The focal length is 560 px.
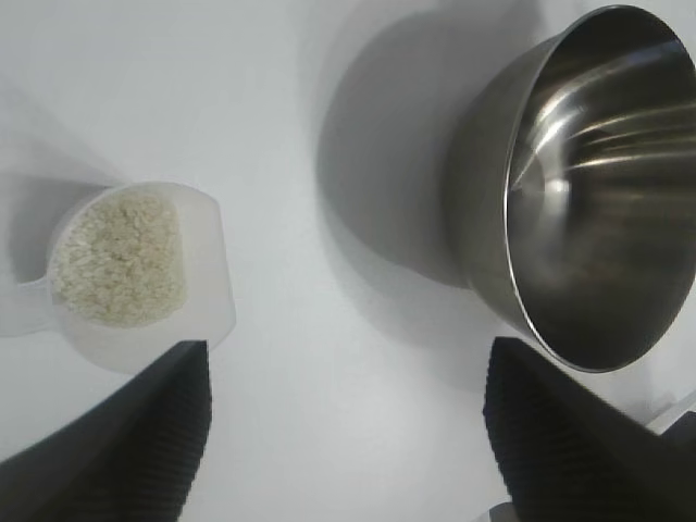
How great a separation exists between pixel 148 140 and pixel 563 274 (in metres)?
0.274

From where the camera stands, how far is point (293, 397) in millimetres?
329

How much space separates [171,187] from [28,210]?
5.8cm

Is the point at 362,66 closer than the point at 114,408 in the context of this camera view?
No

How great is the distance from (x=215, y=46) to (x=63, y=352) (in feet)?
0.519

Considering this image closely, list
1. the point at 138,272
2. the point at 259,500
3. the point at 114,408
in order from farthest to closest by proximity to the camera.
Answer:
the point at 259,500 → the point at 138,272 → the point at 114,408

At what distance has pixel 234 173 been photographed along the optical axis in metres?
0.280

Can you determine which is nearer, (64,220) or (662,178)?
(64,220)

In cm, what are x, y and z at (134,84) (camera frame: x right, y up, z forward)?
(-9.7, 7.1, 24.9)

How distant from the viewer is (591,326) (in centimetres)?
34.5

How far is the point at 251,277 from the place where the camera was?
298 millimetres

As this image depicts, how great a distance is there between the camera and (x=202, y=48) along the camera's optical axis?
26.3 cm

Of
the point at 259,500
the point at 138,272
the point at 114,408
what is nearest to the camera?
the point at 114,408

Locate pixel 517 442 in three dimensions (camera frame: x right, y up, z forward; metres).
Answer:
(0.030, -0.037, 0.105)

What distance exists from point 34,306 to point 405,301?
204 mm

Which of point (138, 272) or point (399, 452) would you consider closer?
point (138, 272)

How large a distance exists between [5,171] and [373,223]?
0.186m

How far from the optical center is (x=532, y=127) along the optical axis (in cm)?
36.1

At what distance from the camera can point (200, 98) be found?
0.866 ft

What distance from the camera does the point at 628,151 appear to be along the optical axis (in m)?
0.358

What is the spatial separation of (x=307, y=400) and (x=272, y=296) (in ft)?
0.238

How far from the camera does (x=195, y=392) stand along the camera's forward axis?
111 millimetres

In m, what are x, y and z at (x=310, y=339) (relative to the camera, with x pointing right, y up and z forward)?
(-0.026, -0.055, 0.328)
